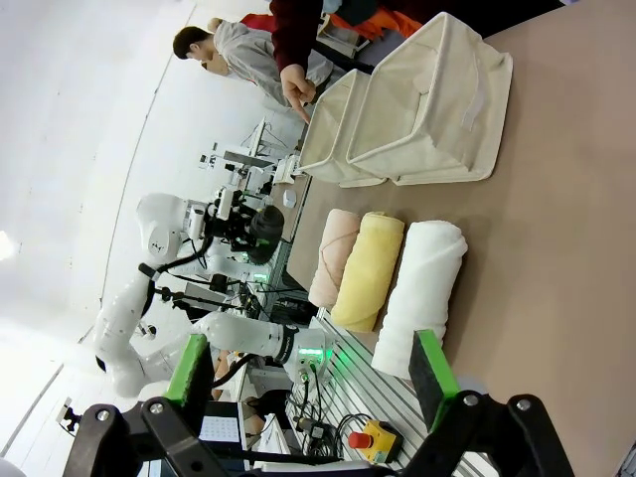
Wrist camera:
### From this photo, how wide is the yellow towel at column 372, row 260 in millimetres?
~84 millimeters

